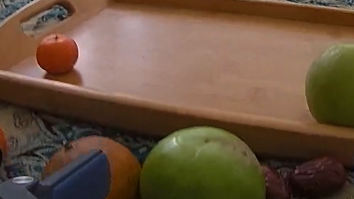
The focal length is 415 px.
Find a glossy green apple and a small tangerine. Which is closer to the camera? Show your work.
Glossy green apple: pixel (202, 189), depth ≈ 15.9 cm
Small tangerine: pixel (57, 52), depth ≈ 30.9 cm
Depths: 15.9 < 30.9
Closer to the camera: glossy green apple
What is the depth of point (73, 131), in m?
0.25
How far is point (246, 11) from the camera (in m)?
0.47
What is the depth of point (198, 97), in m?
0.30
